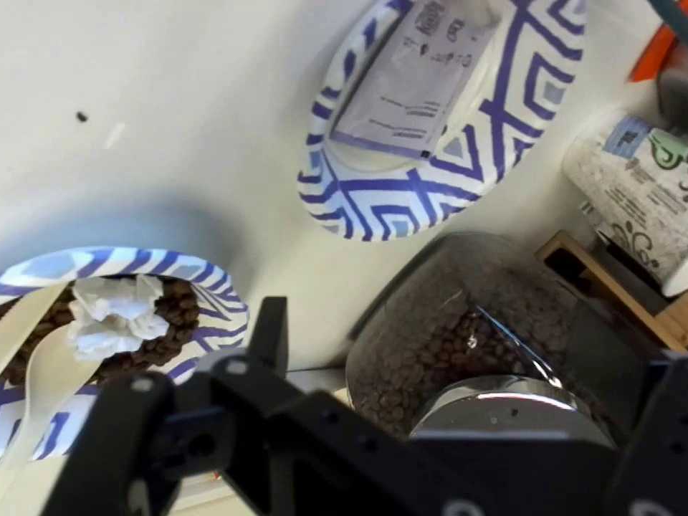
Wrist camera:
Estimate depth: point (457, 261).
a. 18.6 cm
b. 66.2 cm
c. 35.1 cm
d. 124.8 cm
c
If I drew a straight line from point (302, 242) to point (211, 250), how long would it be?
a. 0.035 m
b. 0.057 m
b
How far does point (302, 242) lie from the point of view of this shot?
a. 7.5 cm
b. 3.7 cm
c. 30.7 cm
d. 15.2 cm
c
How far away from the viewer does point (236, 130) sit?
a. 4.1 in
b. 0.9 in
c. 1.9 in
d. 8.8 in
d
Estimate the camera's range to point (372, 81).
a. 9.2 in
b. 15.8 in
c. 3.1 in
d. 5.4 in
a
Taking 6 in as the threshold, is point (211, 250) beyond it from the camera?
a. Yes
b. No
a
